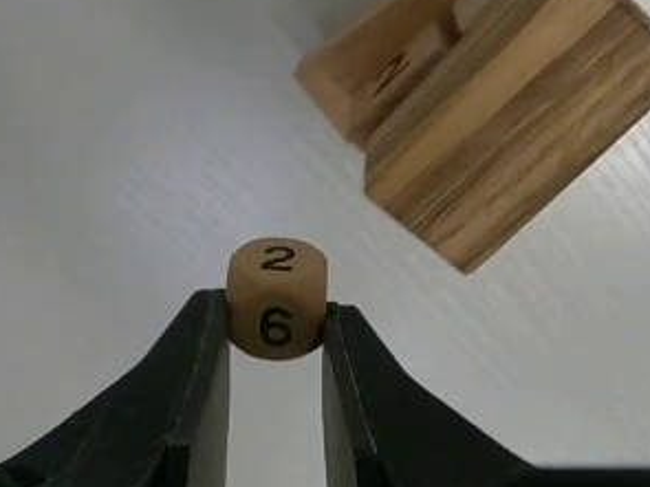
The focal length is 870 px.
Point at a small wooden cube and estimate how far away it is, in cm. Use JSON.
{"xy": [278, 276], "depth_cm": 13.6}
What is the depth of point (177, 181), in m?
0.275
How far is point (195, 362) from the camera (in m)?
0.105
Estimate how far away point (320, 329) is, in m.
0.139
